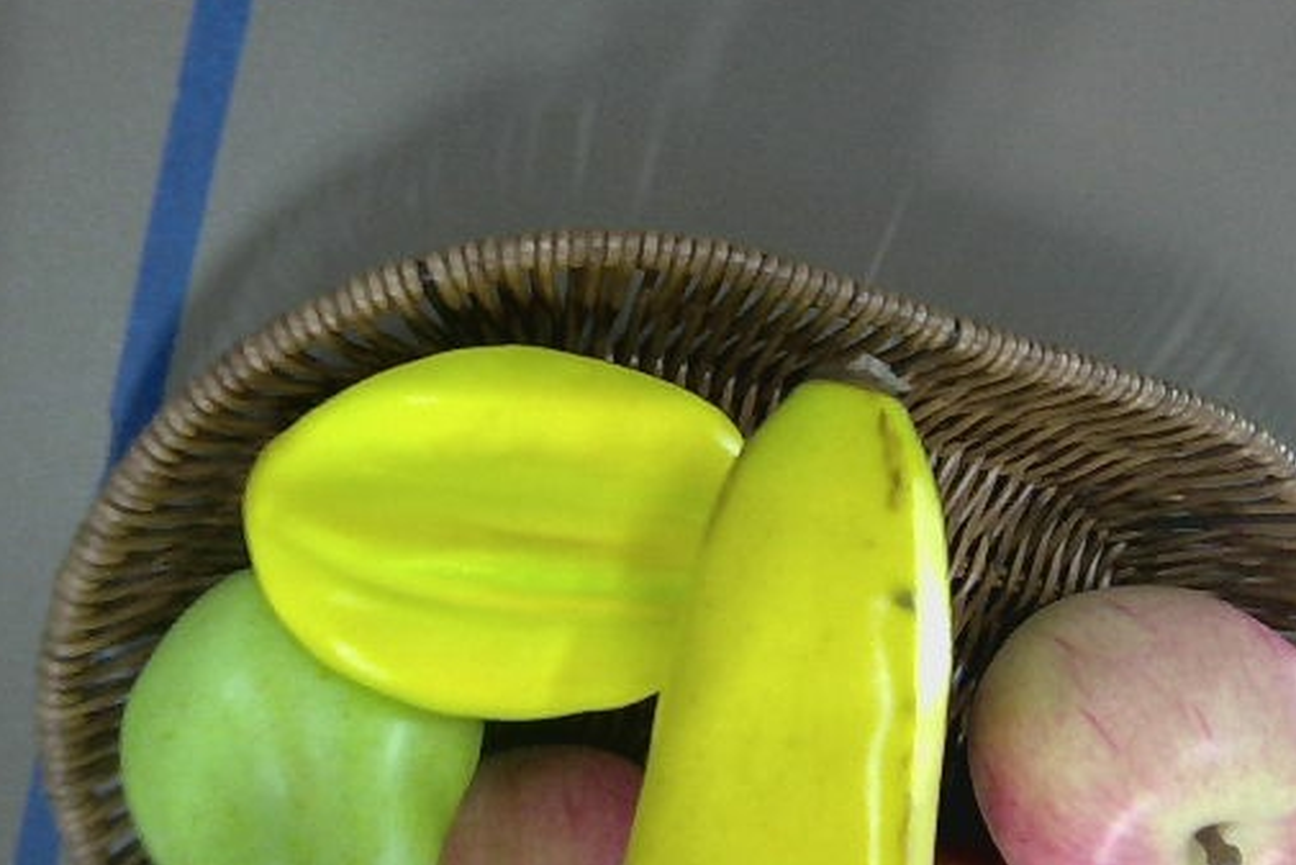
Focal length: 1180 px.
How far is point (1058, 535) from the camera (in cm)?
31.8
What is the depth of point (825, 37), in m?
0.276
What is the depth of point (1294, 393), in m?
0.329
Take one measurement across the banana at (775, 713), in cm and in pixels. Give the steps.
Real size ≈ 3.7 cm
Edge pixels: (661, 696), (943, 738)
Size in the image = sqrt((943 - 661)^2 + (738 - 696)^2) = 285 px
